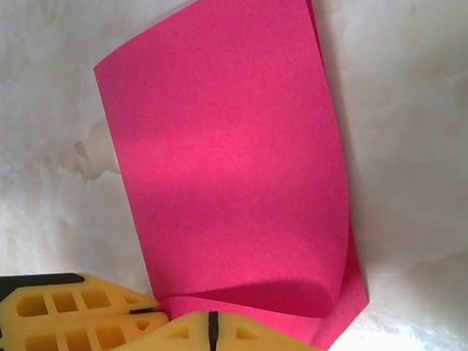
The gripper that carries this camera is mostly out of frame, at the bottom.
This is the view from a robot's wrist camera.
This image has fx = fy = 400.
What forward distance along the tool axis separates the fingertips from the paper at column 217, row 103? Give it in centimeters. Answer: Roughly 6.4 cm.
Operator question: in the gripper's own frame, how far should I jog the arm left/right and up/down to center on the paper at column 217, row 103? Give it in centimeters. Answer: Right: 0.1 cm / up: 3.7 cm.
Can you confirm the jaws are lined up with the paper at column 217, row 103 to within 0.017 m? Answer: No.
